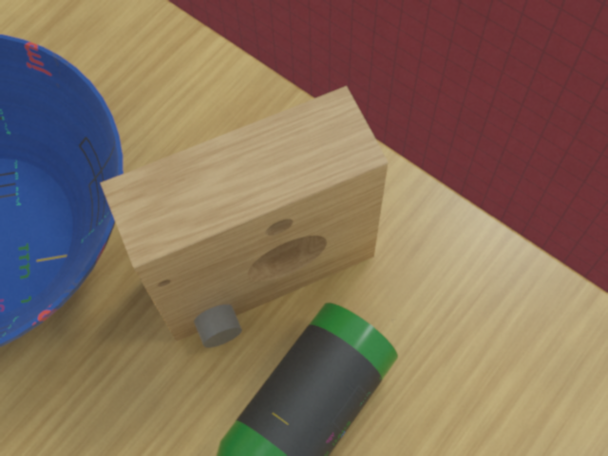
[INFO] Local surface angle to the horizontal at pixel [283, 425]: 0 deg
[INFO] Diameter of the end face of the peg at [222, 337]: 0.022 m
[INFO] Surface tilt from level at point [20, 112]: 54 deg
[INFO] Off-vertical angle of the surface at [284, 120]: 90 deg
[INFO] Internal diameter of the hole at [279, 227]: 0.014 m
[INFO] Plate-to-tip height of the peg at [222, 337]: 0.014 m
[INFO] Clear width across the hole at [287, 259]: 0.045 m
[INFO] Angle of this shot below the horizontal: 67 deg
